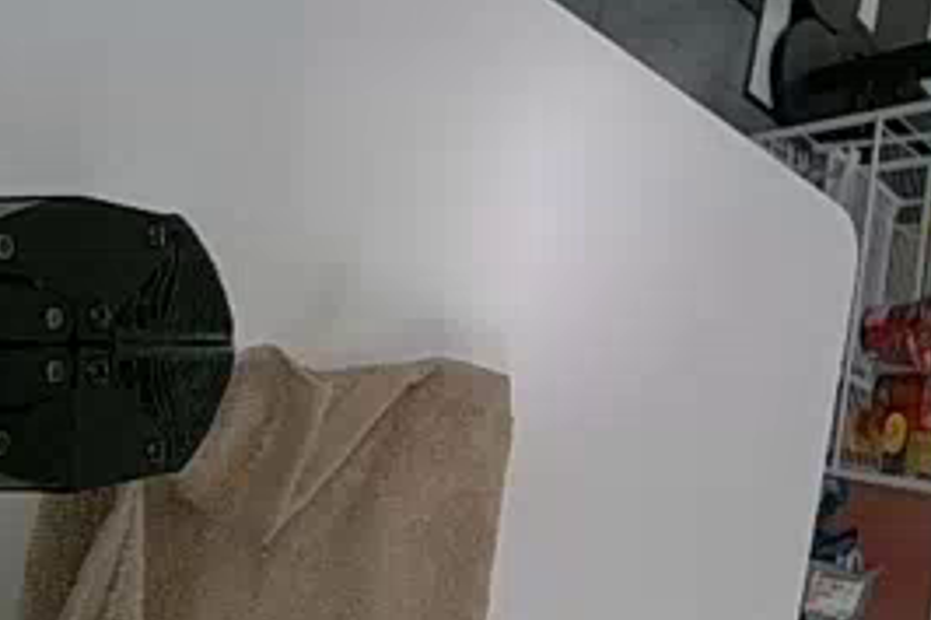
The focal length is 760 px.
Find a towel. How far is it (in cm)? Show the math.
Pixel: (253, 618)
Edge pixels: (30, 548), (487, 584)
Size in pixels = sqrt((487 - 30)**2 + (584 - 548)**2) = 458 px
Physical size ~ 18.2 cm
Distance from the camera = focal length * physical size / size in pixels = 760 * 18.2 / 458 = 30.2 cm
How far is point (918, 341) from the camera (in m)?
1.344
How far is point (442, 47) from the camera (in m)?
0.336
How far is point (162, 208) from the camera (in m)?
0.268
